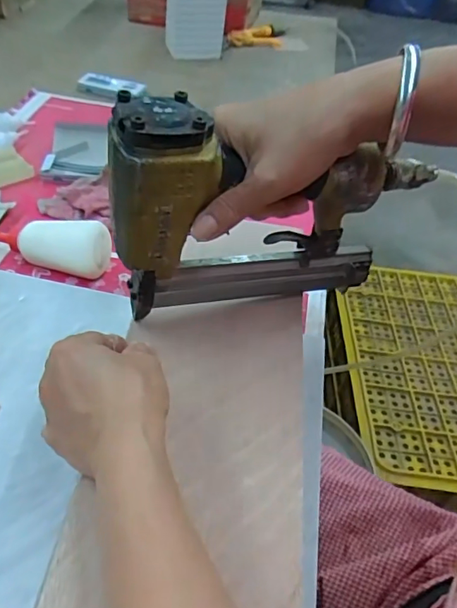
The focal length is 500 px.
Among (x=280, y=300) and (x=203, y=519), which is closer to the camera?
(x=203, y=519)

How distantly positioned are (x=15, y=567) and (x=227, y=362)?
214 millimetres

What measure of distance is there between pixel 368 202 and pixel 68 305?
1.012 feet

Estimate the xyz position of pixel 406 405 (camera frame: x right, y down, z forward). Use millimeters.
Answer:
(337, 198, 988)

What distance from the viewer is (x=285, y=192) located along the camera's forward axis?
0.324 meters

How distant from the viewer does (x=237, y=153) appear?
328 millimetres

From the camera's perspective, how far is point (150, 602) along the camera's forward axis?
188mm

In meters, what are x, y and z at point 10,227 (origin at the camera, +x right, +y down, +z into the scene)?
(-0.287, -0.100, 0.627)

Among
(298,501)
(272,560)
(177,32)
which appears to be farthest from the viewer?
(177,32)

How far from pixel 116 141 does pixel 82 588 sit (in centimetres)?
25.5

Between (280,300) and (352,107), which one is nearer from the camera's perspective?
(352,107)

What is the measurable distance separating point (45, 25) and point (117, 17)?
186 millimetres

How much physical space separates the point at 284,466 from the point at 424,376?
817mm

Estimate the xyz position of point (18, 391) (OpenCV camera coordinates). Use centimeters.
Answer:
(-19.1, 8.0, 42.5)

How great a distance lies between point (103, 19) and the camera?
1243mm

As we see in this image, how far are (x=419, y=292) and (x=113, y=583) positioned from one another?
3.844ft

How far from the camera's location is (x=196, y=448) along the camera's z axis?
32.8cm

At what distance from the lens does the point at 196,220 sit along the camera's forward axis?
13.01 inches

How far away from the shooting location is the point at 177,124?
0.291 m

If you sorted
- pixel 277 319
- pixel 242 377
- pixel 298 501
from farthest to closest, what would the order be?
1. pixel 277 319
2. pixel 242 377
3. pixel 298 501

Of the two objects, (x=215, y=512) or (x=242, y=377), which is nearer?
(x=215, y=512)

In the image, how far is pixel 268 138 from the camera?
0.314 meters

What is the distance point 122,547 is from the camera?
20.4 cm
